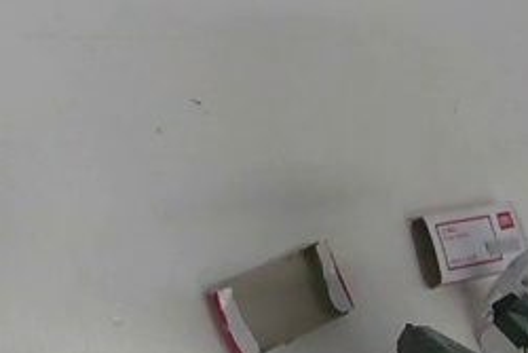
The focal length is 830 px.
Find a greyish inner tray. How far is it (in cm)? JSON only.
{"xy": [284, 301], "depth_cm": 41.6}
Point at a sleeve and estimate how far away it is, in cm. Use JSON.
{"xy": [467, 239], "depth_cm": 45.7}
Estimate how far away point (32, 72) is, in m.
0.39
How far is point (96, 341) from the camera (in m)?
0.38
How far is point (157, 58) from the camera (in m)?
0.42
